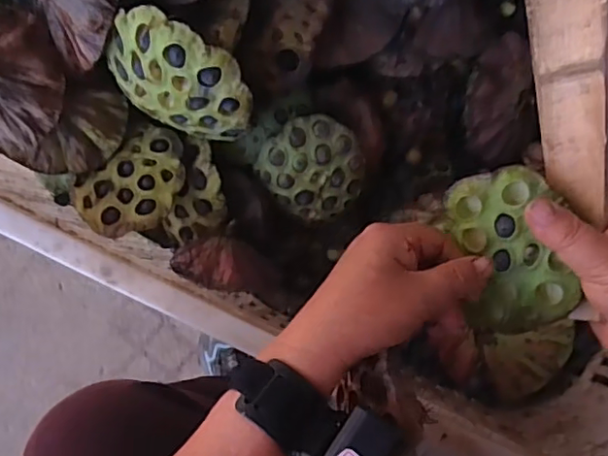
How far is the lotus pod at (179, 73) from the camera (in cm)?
45.7
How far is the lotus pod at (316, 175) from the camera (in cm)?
55.2
